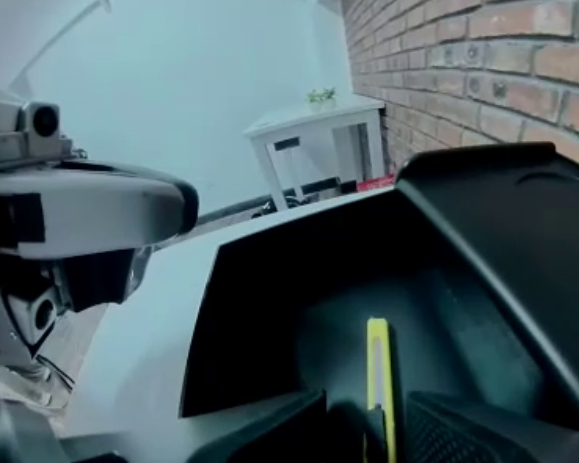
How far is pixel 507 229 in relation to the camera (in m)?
0.07

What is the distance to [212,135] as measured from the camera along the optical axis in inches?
75.48

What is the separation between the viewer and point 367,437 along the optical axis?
87mm

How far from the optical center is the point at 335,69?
5.082 feet

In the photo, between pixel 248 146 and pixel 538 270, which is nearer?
pixel 538 270

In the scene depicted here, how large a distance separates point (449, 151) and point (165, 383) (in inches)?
10.40

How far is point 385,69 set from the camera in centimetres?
81.4

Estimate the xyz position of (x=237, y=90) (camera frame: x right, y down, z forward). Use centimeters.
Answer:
(-41.7, -102.1, 172.9)

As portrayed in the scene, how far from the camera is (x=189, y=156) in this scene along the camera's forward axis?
6.603ft

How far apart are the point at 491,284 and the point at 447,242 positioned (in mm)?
29

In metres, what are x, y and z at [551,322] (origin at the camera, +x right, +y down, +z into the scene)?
(0.071, 0.023, 0.035)

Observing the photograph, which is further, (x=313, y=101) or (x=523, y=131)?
(x=313, y=101)

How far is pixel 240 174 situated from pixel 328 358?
80.55 inches

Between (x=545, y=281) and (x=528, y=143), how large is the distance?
0.438 feet

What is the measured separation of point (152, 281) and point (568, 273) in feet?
1.24

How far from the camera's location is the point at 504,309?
0.05 meters

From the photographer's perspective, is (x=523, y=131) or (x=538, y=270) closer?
(x=538, y=270)

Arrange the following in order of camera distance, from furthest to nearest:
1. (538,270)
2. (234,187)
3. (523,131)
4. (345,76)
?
(234,187), (345,76), (523,131), (538,270)

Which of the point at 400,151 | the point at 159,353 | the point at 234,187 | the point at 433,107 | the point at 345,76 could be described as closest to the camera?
the point at 159,353

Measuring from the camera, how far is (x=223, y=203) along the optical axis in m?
2.20

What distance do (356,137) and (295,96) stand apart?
1.743ft

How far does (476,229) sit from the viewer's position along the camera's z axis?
0.251ft

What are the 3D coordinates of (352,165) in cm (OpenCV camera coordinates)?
(48.2, -54.7, 188.4)
